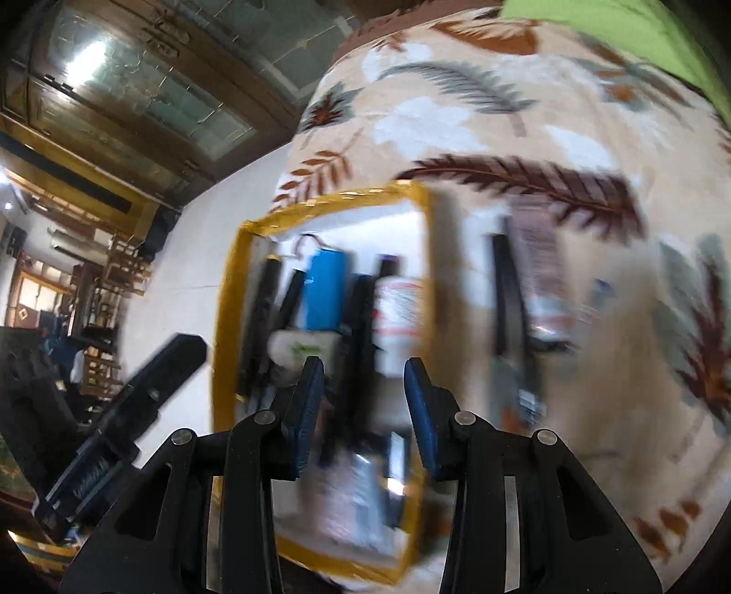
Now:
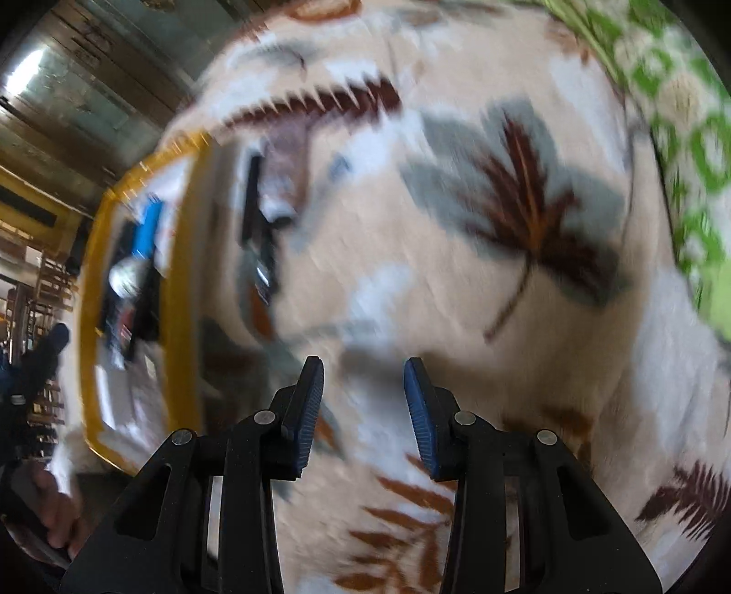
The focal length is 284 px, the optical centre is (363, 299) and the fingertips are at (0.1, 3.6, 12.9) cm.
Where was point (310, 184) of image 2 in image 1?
[574, 300]
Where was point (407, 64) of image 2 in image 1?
[636, 162]
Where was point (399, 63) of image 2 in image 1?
[624, 155]
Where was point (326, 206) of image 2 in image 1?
[594, 336]
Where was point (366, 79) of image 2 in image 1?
[603, 169]
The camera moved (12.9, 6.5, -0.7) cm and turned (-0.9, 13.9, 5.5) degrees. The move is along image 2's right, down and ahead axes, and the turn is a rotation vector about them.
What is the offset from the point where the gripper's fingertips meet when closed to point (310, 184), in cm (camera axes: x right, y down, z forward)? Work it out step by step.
Same point in image 1: (574, 300)
Lens distortion: too large to triangulate
Depth by eye ≈ 17.6 cm
Right of the camera ≈ -3.5 cm
Down from the camera ≈ -7.7 cm
Offset = (right, down, depth) - fingertips = (-3.5, -7.7, 17.6) - (0.1, 3.6, 12.9) = (-3.6, -11.3, 4.7) cm
Is that point where the fingertips would close? no
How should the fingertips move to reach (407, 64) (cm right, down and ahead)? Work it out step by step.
Same point in image 1: (636, 162)
Lens distortion: too large to triangulate
Depth by eye ≈ 16.8 cm
Right of the camera ≈ 3.6 cm
Down from the camera ≈ -19.0 cm
Offset = (right, down, depth) - fingertips = (3.6, -19.0, 16.8) - (0.1, 3.6, 12.9) = (3.5, -22.6, 3.9) cm
Is that point where the fingertips would close? no
